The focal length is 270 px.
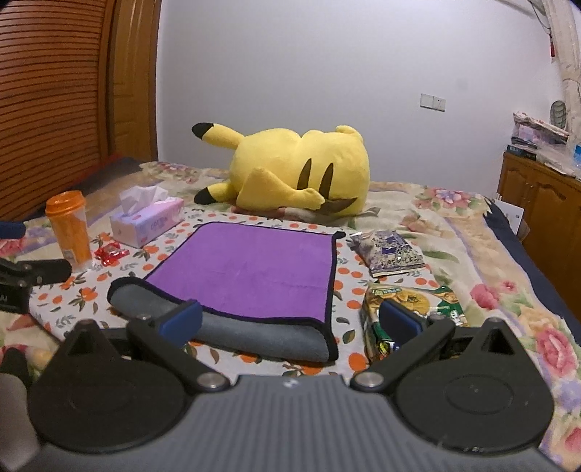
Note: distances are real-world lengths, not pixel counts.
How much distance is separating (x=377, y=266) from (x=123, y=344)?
1.403ft

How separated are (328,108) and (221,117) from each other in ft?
2.45

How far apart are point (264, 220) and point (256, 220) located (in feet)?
0.07

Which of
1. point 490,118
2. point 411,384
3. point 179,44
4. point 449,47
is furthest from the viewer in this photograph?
point 179,44

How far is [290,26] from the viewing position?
1.35 m

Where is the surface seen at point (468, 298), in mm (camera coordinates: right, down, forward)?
(309, 106, 390)

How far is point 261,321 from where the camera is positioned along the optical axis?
0.32 m

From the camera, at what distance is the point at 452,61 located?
1.22 metres

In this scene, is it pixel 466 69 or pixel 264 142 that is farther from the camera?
pixel 466 69

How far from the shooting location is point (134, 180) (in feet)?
2.77

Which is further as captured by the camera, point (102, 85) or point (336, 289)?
point (102, 85)

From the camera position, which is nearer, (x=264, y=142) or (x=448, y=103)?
(x=264, y=142)

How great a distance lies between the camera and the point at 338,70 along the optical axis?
144.0cm

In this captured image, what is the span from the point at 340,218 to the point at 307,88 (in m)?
1.21

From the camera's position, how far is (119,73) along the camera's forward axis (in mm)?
1271

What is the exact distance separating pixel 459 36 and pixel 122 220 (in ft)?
6.68

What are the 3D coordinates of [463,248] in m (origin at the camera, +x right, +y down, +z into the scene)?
(0.430, 0.026, 0.576)

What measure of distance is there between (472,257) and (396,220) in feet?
0.82

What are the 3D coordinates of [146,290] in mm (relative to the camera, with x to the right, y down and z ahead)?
(-195, 70, 319)

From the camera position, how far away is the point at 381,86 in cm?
142.6

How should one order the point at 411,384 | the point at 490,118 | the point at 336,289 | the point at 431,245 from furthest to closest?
the point at 490,118, the point at 431,245, the point at 336,289, the point at 411,384

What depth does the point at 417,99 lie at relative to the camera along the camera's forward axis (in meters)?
1.40

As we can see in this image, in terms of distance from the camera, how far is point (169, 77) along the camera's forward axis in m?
1.64
